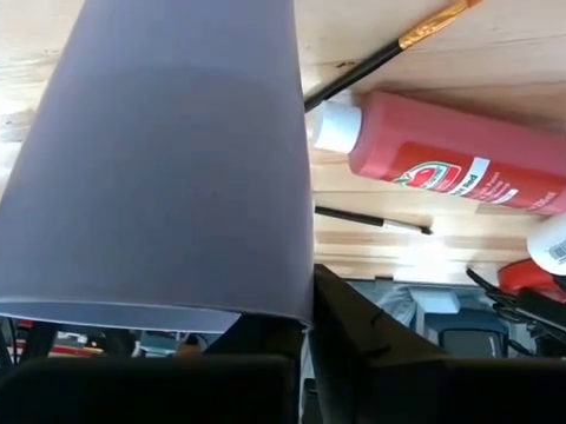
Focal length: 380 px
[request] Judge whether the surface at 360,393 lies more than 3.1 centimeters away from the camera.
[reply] yes
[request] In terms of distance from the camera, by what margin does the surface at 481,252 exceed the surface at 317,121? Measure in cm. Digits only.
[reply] 21.9
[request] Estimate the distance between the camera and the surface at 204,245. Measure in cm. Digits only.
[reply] 7.6
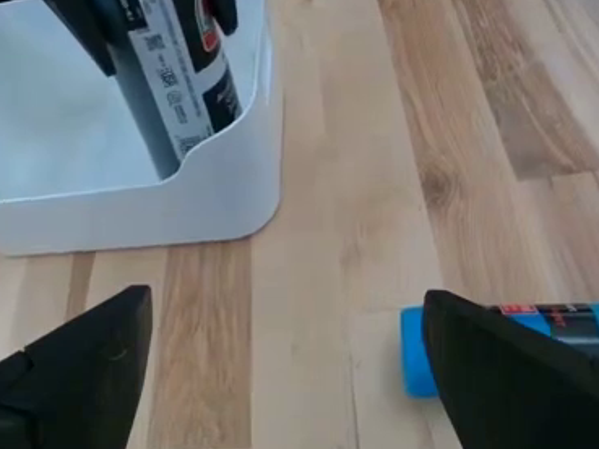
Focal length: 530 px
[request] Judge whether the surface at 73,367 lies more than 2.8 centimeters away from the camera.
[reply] yes
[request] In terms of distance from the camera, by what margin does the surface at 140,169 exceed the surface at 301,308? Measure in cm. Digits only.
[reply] 6.3
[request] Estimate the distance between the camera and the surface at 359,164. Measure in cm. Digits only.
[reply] 28.6
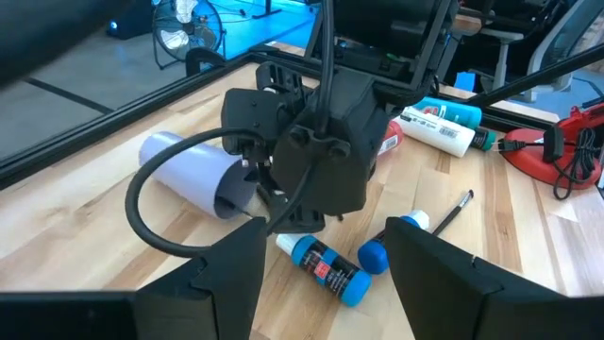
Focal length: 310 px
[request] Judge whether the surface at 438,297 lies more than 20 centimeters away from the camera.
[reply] no
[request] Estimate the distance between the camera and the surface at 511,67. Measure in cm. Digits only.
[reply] 175.1
